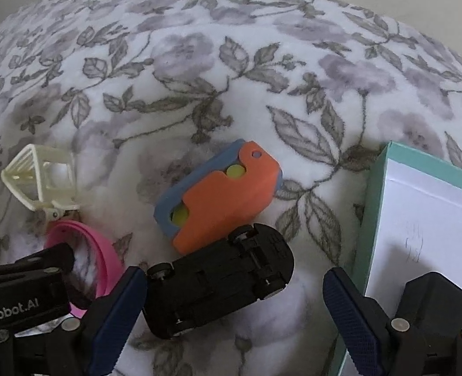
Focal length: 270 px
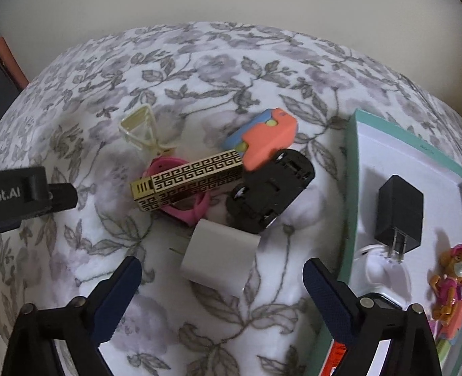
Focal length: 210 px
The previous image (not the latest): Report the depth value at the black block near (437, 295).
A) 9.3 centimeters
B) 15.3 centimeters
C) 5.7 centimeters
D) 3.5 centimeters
A
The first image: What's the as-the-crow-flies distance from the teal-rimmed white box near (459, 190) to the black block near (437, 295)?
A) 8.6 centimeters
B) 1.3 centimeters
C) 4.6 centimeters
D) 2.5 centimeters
A
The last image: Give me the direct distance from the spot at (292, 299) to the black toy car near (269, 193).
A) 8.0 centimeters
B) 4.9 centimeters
A
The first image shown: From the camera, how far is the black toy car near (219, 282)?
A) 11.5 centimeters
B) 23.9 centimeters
A
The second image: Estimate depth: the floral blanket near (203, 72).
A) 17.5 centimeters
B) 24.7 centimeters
B
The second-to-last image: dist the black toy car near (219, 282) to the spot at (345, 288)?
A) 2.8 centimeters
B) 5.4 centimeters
B
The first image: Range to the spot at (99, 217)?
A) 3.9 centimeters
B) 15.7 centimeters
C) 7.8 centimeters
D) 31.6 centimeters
B
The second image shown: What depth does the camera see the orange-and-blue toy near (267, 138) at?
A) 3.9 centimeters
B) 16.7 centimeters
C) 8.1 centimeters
B
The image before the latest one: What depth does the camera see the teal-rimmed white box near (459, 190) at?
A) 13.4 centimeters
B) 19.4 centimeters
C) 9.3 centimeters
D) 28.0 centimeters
A
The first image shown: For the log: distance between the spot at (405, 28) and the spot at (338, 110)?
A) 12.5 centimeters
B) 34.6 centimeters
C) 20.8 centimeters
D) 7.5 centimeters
C
